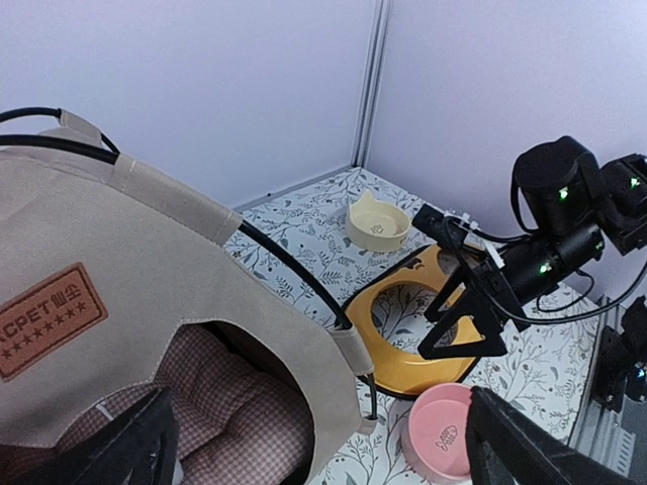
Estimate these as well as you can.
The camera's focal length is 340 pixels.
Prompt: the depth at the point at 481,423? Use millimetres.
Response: 84

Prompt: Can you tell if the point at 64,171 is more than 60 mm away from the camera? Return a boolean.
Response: true

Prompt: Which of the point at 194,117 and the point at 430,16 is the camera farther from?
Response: point at 430,16

